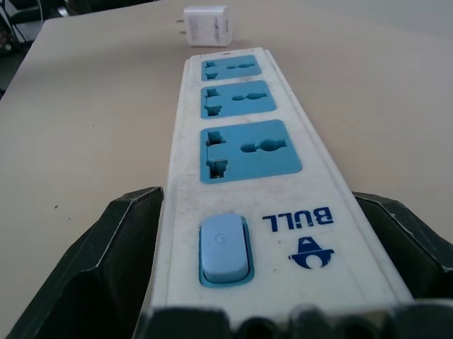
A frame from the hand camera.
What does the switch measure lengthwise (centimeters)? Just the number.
1.7
